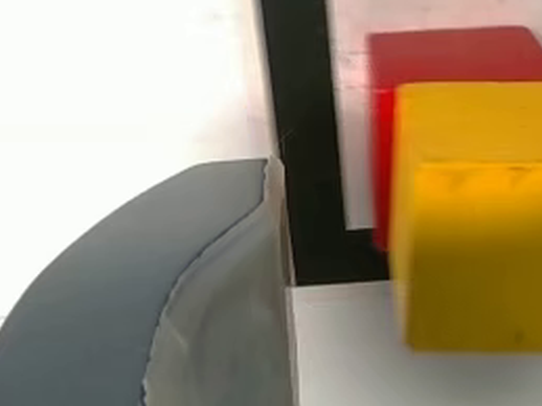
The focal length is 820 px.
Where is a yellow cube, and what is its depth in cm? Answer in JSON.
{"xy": [520, 178], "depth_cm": 13.7}
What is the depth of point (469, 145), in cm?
14.3
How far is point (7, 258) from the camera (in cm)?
24.6
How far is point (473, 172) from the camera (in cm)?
13.7
